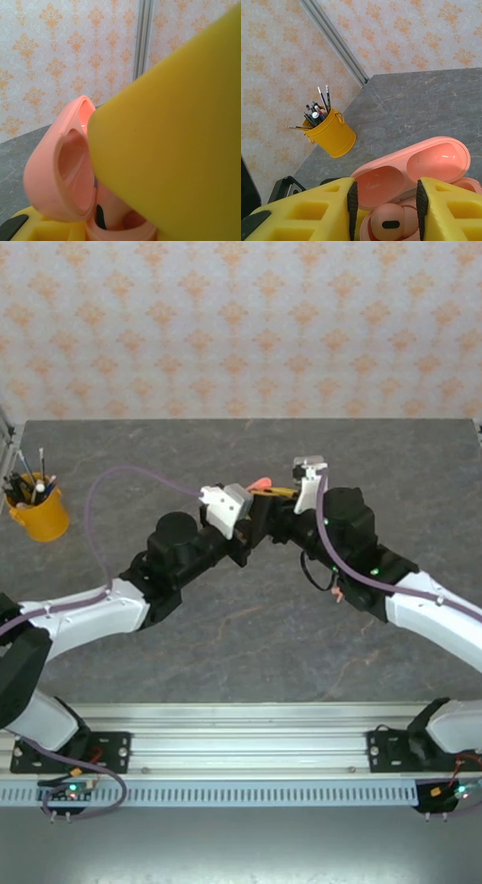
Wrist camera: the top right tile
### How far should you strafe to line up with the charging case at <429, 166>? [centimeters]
Right: 2.0 cm.

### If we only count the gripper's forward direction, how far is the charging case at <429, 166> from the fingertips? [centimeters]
1.2 cm.

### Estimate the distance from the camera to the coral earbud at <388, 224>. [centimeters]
10.2 cm.

